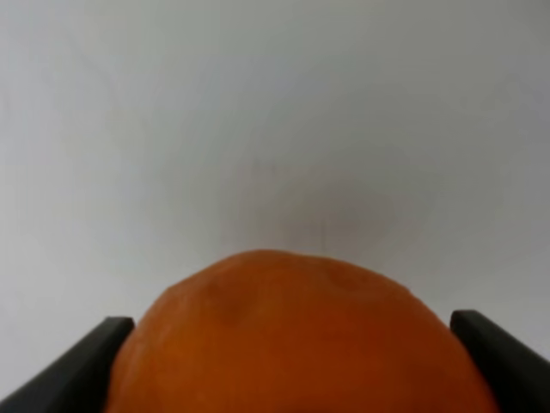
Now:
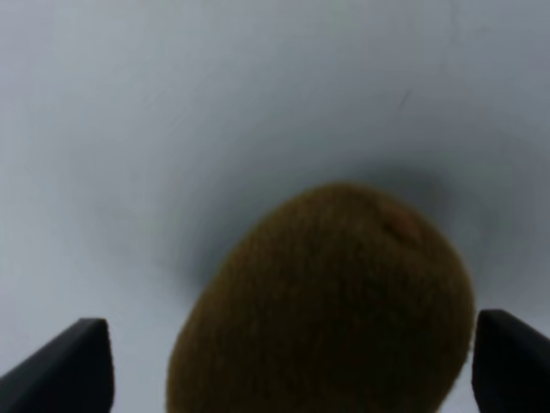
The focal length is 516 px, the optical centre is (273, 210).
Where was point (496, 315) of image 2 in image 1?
on the gripper
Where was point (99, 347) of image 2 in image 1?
on the gripper
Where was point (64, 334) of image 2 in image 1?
on the gripper
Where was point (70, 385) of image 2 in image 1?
on the gripper
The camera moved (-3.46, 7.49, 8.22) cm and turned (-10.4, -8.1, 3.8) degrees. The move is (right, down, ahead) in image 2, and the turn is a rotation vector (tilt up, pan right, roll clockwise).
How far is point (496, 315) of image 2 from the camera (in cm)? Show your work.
Match in image 1: it moves with the camera, so can't triangulate
Depth ≈ 11.2 cm
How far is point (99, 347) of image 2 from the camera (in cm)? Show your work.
Match in image 1: it moves with the camera, so can't triangulate
Depth ≈ 11.3 cm
